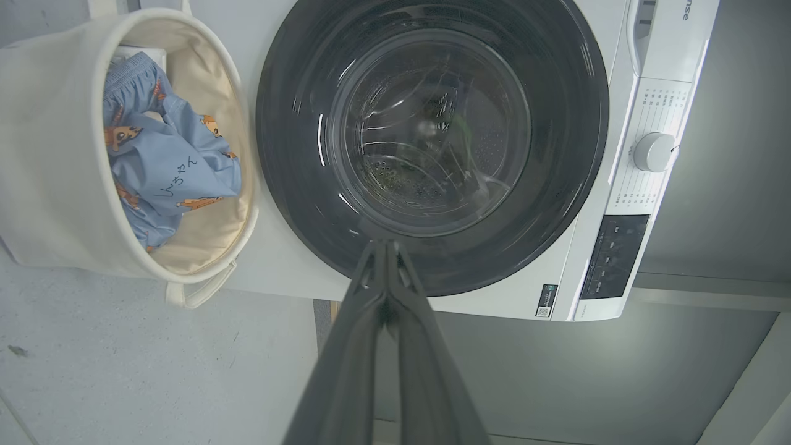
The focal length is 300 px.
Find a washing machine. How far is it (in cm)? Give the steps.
Pixel: (471, 121)
Edge pixels: (255, 124), (672, 164)
Apparent size = sqrt((672 - 255)**2 + (164 - 124)**2) = 419 px
Actual size ~ 58.8 cm
Distance from the camera = focal length * actual size / apparent size = 300 * 58.8 / 419 = 42.1 cm
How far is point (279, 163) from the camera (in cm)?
46.3
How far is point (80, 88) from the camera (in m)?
0.24
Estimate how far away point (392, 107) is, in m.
0.47
